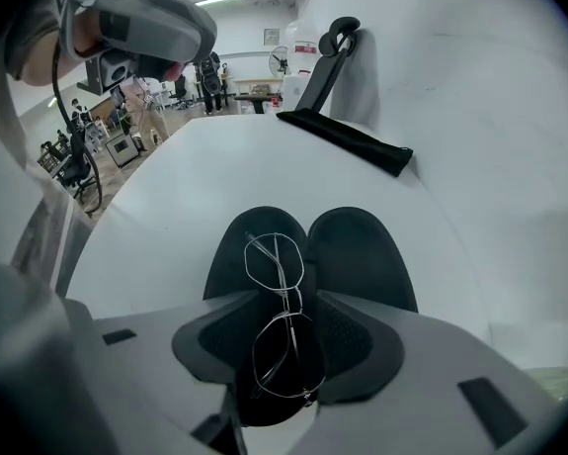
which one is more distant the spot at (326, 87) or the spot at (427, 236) spot at (326, 87)
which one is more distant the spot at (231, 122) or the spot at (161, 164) spot at (231, 122)
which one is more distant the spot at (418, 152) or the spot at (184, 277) spot at (418, 152)
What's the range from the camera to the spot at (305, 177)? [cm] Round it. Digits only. 22
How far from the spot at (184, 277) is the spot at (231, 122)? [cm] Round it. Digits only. 41
